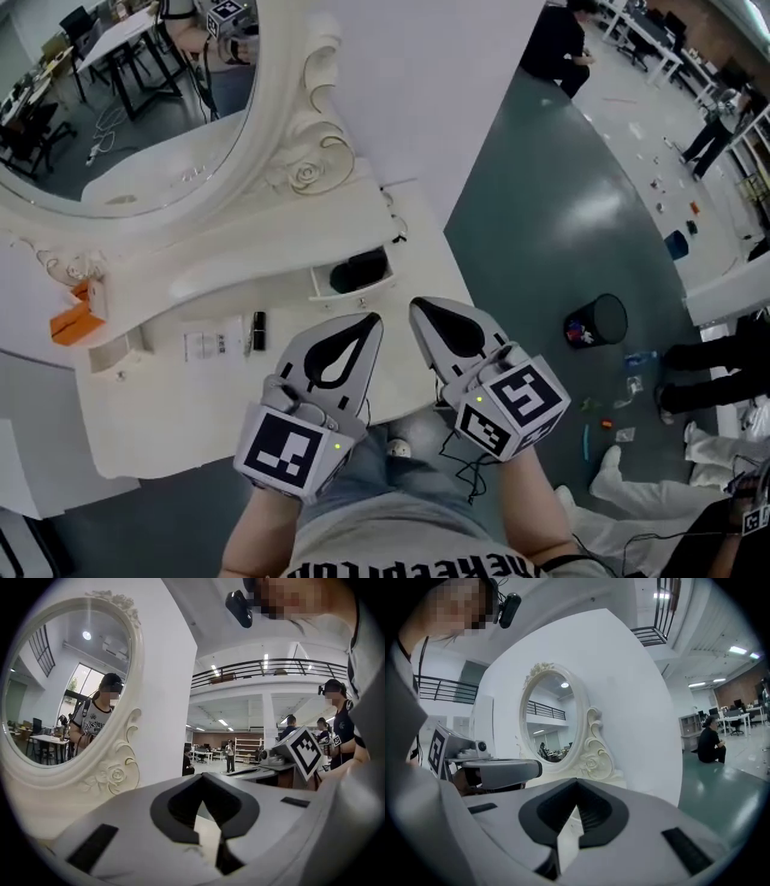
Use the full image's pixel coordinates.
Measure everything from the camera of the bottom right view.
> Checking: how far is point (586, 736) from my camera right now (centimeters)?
37.7
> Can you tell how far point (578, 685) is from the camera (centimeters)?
39.2
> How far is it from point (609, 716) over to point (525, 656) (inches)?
37.6
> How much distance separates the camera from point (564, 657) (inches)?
18.5
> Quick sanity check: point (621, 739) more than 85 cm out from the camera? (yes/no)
no
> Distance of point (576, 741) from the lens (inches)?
15.3
